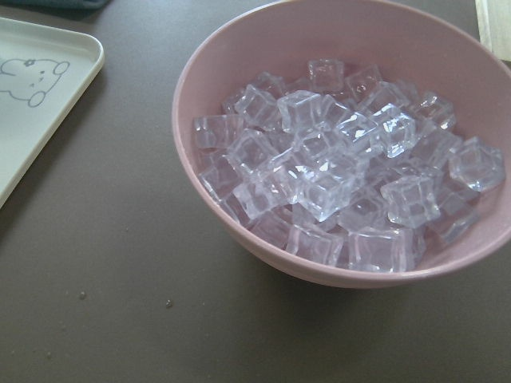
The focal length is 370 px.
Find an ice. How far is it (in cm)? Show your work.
Pixel: (476, 165)
Endpoints: (467, 185), (490, 146)
Apparent size = √((490 - 467)² + (185 - 146)²) = 45 px
True size ≈ 2.9 cm
Distance = focal length · true size / apparent size = 370 · 2.9 / 45 = 23.8 cm
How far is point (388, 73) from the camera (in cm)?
28.0
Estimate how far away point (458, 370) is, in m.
0.24
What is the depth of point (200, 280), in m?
0.26
